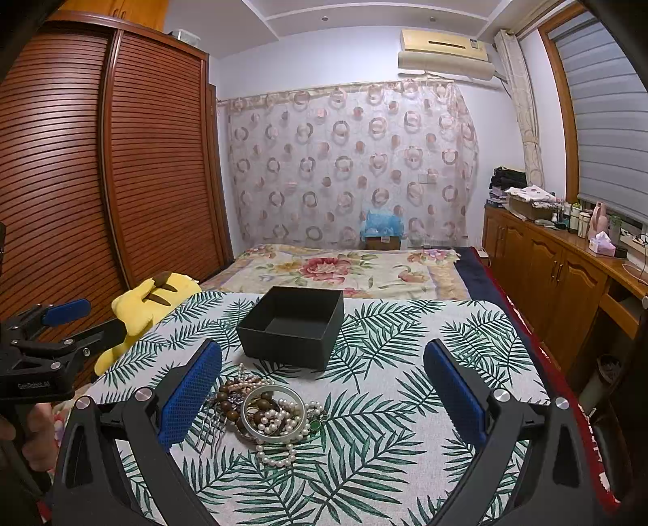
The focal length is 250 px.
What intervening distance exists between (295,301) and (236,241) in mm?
2265

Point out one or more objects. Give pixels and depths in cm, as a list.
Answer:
- leaf-print tablecloth (398, 361): 32.2 cm

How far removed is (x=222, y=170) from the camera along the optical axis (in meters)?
2.16

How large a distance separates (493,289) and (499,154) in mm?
1573

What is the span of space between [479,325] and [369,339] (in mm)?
197

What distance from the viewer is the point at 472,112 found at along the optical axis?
1.58m

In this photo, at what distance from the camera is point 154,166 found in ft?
2.86

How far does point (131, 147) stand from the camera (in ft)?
2.34

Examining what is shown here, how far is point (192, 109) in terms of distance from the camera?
104.0 centimetres

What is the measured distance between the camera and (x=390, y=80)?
1.64 meters

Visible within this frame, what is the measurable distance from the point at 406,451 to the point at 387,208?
7.021ft

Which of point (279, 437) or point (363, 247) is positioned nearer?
point (279, 437)

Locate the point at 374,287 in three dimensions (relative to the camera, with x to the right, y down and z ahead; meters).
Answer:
(0.239, 0.069, 1.129)

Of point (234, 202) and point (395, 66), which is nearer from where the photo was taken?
point (395, 66)

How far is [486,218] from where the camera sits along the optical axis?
188.9 centimetres

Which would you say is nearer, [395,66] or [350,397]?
[350,397]

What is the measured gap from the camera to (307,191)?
2186 mm

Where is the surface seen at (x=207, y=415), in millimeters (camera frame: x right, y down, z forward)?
(-144, 178, 250)
